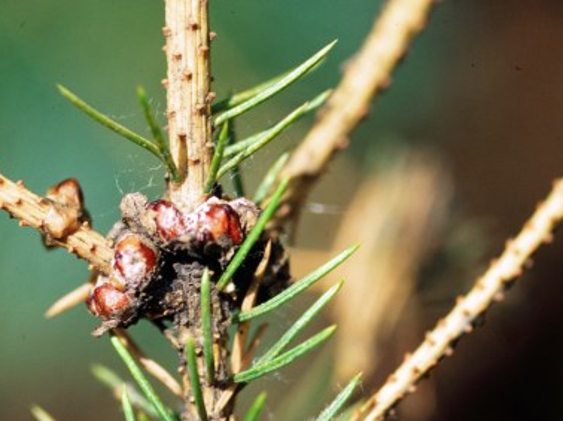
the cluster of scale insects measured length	0.015 m.
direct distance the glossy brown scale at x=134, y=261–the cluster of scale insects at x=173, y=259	0.005 m.
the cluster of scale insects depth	0.093 m.
